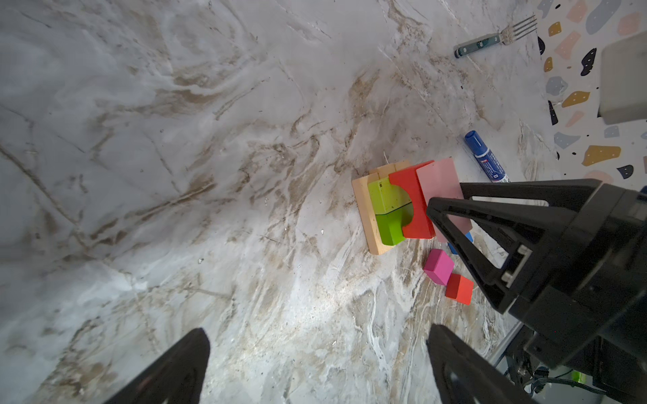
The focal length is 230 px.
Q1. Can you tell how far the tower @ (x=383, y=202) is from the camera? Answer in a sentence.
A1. Measured from the camera, the tower @ (x=383, y=202) is 21.4 centimeters away.

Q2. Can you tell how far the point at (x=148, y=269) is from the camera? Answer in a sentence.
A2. Measured from the camera, the point at (x=148, y=269) is 15.4 centimeters away.

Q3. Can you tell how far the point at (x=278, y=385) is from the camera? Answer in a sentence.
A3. Measured from the camera, the point at (x=278, y=385) is 19.2 centimeters away.

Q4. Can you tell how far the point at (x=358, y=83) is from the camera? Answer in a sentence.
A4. Measured from the camera, the point at (x=358, y=83) is 24.3 centimeters away.

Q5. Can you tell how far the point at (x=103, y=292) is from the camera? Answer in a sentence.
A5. Measured from the camera, the point at (x=103, y=292) is 14.2 centimeters away.

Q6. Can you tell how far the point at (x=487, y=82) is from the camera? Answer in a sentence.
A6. Measured from the camera, the point at (x=487, y=82) is 36.6 centimeters away.

